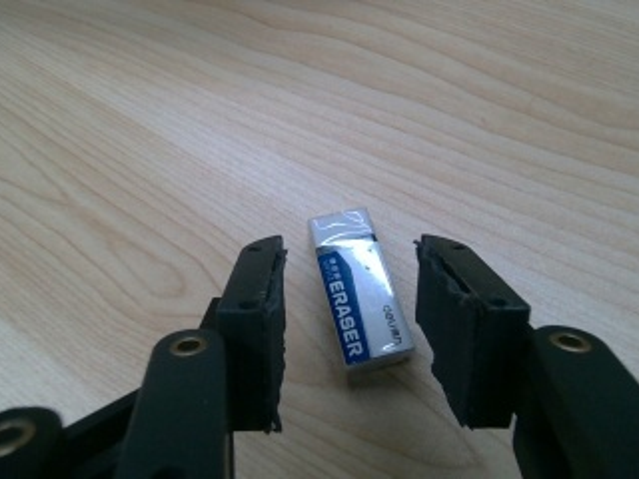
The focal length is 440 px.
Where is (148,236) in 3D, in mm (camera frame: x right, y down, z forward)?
(-54, -1, 136)

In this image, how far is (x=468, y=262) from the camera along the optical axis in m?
0.083

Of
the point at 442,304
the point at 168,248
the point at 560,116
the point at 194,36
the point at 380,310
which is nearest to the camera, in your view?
the point at 442,304

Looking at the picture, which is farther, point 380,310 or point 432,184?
point 432,184

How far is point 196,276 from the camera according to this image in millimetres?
129

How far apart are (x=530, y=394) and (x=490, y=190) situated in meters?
0.086

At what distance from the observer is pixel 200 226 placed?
0.137m

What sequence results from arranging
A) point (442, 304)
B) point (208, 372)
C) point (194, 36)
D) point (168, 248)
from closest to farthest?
point (208, 372)
point (442, 304)
point (168, 248)
point (194, 36)

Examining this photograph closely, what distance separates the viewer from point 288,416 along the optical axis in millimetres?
110

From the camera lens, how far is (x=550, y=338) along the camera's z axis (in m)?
0.067

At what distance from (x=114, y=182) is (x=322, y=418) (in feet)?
0.334

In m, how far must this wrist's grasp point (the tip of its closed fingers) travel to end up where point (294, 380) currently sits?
0.034

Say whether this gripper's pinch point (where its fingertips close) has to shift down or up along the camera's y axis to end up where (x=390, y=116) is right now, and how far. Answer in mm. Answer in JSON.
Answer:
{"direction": "up", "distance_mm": 50}

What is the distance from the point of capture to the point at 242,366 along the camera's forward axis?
0.071 m

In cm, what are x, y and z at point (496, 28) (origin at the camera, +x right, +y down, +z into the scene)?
(7.2, -8.6, 17.6)

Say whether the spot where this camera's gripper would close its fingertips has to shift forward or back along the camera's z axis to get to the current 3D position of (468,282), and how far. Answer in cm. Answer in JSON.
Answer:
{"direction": "back", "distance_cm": 3.6}

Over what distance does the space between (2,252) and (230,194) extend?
0.241 feet

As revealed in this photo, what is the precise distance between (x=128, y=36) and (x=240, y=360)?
0.166 meters

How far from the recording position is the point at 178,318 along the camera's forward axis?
0.123 meters

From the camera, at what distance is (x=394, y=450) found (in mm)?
106

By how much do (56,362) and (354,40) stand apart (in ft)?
0.506

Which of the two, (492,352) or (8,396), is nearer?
(492,352)

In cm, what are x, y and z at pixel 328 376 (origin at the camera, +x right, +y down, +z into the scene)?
(0.2, 3.6, 11.5)

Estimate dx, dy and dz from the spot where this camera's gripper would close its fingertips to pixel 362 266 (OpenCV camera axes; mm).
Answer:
(4, 1, 4)

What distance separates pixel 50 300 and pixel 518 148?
0.512 feet

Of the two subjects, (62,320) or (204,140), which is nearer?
(62,320)

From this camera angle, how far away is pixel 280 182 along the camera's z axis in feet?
0.472
